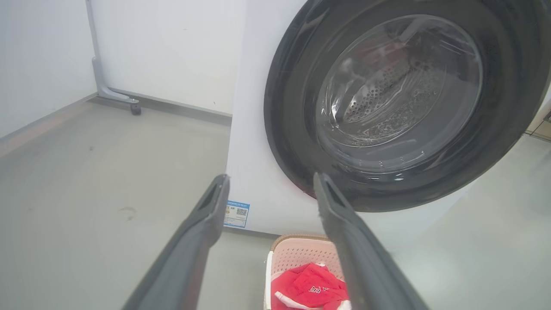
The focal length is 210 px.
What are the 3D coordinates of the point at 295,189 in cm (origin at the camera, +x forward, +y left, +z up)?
(54.6, -4.9, -6.3)

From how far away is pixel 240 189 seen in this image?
555mm

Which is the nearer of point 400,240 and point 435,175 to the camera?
point 435,175

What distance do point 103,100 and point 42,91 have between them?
1.133 feet

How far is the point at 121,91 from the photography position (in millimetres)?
1152

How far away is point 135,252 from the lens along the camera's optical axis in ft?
1.844

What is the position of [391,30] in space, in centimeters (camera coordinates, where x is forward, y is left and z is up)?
(34.1, -19.0, 22.3)

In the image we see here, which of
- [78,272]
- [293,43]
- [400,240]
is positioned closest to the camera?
[293,43]

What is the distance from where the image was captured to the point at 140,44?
38.92 inches

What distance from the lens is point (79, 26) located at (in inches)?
34.83

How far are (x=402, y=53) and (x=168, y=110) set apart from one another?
125.1cm

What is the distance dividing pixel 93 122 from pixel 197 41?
0.645 meters

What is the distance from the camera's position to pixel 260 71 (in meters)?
0.375

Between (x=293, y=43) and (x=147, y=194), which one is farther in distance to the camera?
(x=147, y=194)

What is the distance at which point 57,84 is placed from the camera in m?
0.861

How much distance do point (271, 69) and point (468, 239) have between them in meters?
1.151

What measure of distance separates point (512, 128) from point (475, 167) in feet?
0.306

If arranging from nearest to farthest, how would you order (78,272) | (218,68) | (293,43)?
(293,43) → (78,272) → (218,68)

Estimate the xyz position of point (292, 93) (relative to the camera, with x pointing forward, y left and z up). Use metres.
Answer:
(0.383, -0.030, 0.129)

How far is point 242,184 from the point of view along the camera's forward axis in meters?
0.545

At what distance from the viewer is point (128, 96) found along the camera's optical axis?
115.3 cm

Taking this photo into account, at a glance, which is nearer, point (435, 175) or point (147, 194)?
point (435, 175)

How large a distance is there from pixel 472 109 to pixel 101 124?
138.0cm
